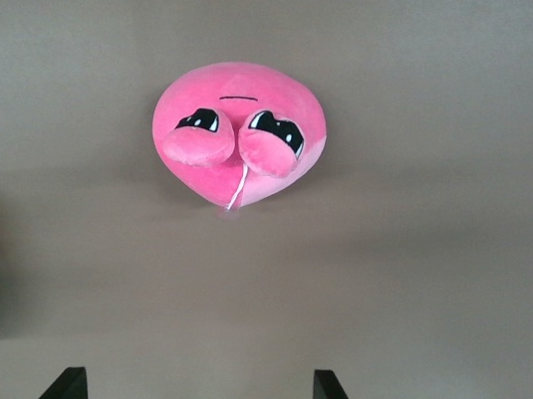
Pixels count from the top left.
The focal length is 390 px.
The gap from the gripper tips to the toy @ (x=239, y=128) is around 233 millimetres.
